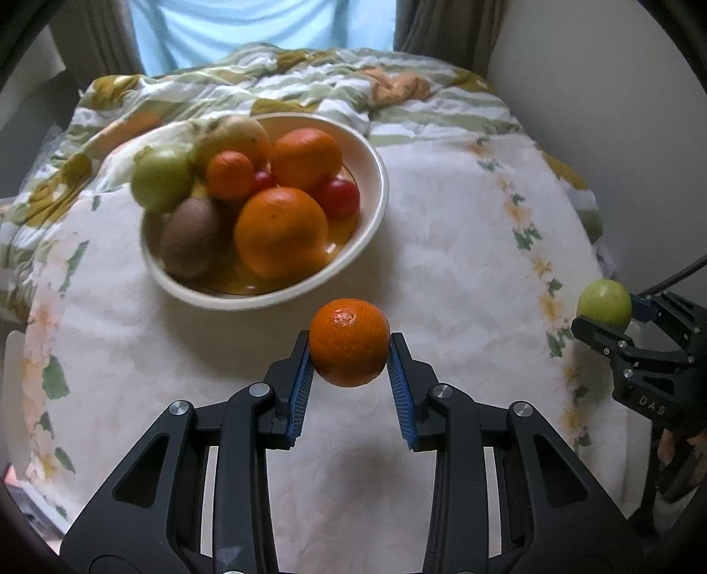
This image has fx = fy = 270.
nearer to lens (the small mandarin at 348,341 / the floral tablecloth at 442,247): The small mandarin
pixel 417,183 distance from lens: 23.8 centimeters
pixel 371,60 camera range: 78.8 centimeters
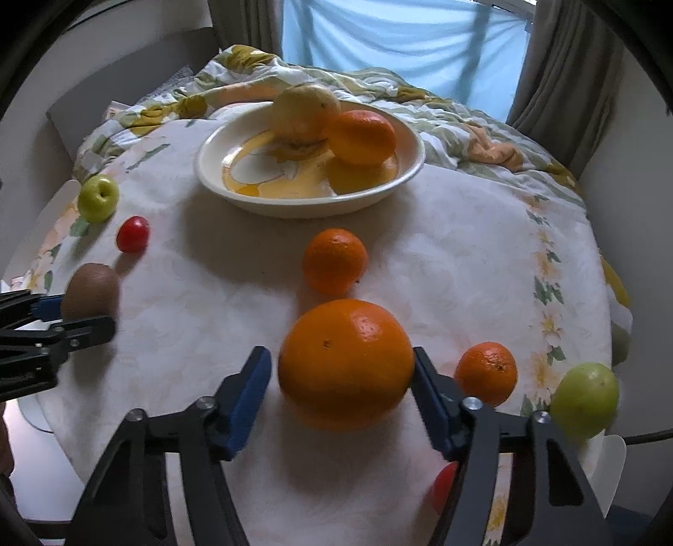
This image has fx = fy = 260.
nearer to lens (the orange at 345,363 / pixel 301,143): The orange at 345,363
the table at 483,251 distance from lens: 17.8 centimeters
pixel 199,208 camera range: 19.3 centimeters
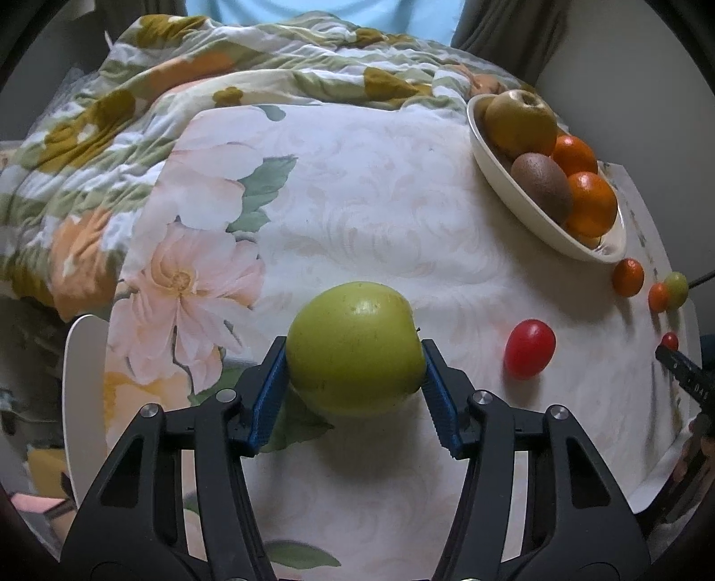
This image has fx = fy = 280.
nearer to lens (the floral cloth at 197,268 / the yellow-brown apple at 521,123): The floral cloth
the desk at 380,201 distance from lens: 17.2 centimeters
the oval cream bowl at 505,183 camera range: 15.9 centimeters
